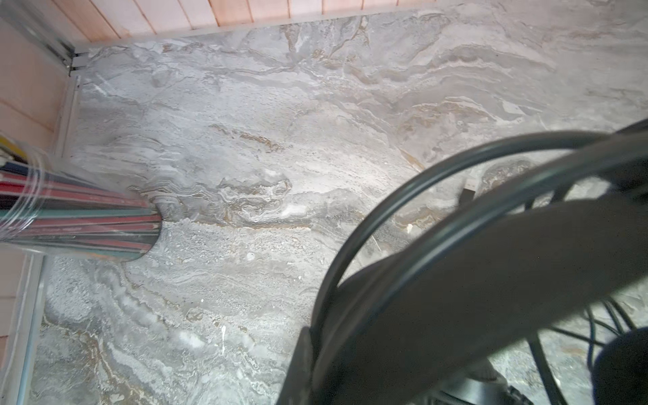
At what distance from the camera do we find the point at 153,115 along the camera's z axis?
0.36 meters

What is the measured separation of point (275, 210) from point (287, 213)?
0.055ft

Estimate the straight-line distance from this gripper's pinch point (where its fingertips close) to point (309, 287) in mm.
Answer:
200

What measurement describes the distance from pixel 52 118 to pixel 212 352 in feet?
1.52

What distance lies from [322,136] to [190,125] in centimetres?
20.7

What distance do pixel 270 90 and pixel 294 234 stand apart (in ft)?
0.74

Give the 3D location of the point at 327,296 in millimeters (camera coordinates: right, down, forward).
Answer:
(4, 30, 84)

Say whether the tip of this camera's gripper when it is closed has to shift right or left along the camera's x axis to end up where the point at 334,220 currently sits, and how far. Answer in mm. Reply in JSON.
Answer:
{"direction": "right", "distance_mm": 24}

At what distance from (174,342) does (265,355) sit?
11.2cm

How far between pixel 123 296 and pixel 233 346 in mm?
155

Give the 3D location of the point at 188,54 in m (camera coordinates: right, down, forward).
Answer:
(-0.222, -0.249, 0.393)

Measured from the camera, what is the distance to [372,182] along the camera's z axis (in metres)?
0.33

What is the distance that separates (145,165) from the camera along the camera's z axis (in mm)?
338

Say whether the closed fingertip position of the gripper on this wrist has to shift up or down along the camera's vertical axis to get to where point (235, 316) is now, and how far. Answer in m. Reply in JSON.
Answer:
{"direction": "down", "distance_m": 0.074}

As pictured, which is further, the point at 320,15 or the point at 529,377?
the point at 320,15

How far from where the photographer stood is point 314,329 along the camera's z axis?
0.287ft

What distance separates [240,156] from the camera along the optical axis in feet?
1.11

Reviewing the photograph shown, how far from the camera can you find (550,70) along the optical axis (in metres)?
0.37

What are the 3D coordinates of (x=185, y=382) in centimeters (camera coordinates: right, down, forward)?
(-15.3, 18.9, 26.5)

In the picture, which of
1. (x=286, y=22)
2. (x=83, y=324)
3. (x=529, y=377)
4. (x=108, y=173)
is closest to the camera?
(x=529, y=377)

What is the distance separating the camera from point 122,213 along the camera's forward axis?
260 mm

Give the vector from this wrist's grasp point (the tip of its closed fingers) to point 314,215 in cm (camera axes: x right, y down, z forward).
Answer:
(-0.3, -4.2, 22.0)

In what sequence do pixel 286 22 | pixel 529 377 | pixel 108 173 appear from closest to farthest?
pixel 529 377 < pixel 108 173 < pixel 286 22

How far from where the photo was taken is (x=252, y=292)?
28.9cm

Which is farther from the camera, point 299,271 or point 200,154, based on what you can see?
point 200,154

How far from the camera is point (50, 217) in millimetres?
193

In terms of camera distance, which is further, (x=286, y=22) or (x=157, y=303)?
(x=286, y=22)
